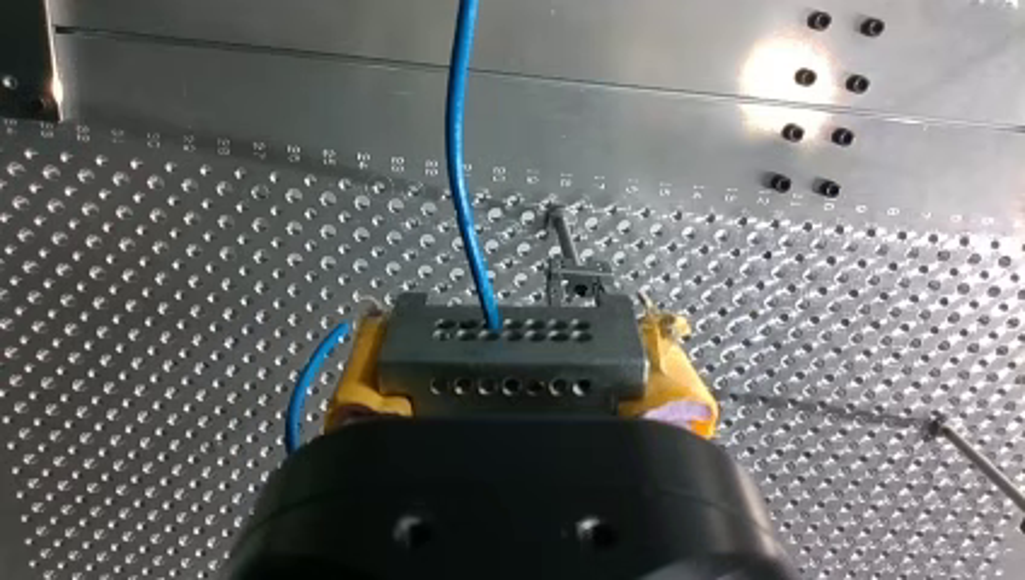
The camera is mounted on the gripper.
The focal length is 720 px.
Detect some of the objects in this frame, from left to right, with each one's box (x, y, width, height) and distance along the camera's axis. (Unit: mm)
- metal rod: [549, 205, 31, 61], 434 mm
- metal rod: [936, 423, 89, 87], 466 mm

